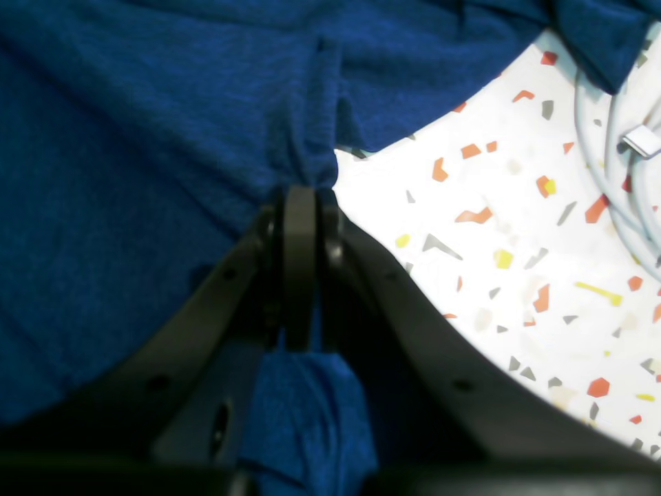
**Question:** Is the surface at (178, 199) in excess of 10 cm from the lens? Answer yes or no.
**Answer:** Yes.

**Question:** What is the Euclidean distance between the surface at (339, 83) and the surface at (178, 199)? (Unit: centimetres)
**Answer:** About 8.8 cm.

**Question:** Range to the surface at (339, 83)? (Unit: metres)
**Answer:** About 0.169 m.

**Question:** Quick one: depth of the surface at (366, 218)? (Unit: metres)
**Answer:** About 0.200 m.

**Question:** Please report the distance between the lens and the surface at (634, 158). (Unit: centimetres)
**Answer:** About 21.7 cm.

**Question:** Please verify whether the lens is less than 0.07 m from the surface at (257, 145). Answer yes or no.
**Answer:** No.

